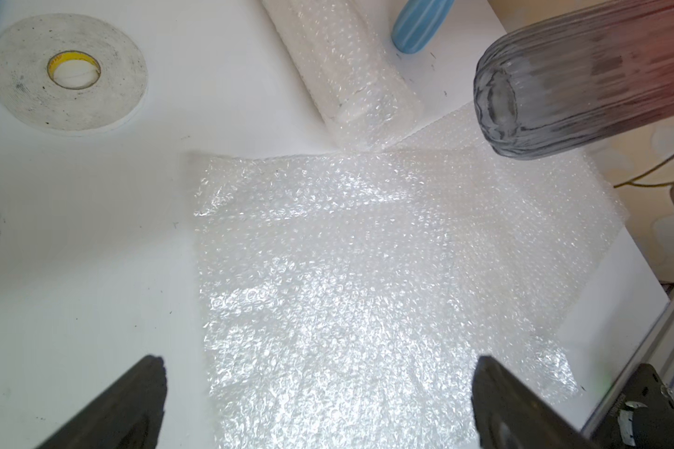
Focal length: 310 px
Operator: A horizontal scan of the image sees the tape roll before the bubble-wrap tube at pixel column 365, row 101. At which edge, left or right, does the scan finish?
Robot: Right.
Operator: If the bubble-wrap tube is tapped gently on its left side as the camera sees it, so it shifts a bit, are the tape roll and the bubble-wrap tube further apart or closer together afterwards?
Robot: Further apart.
